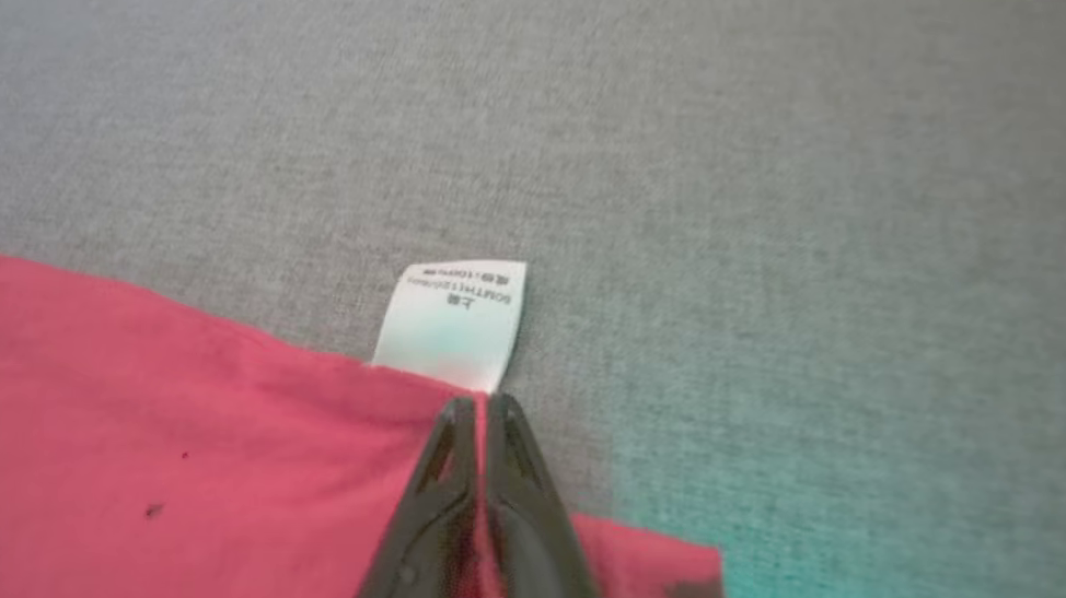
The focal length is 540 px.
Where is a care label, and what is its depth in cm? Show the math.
Position in the image: (453, 323)
Opposite edges: (390, 298), (517, 331)
Apparent size = sqrt((517 - 390)**2 + (331 - 298)**2) = 131 px
Physical size ~ 2.8 cm
Depth = focal length * physical size / apparent size = 540 * 2.8 / 131 = 11.5 cm
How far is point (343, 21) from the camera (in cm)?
17.3
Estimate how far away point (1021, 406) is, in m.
0.10
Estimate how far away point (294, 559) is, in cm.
9.3
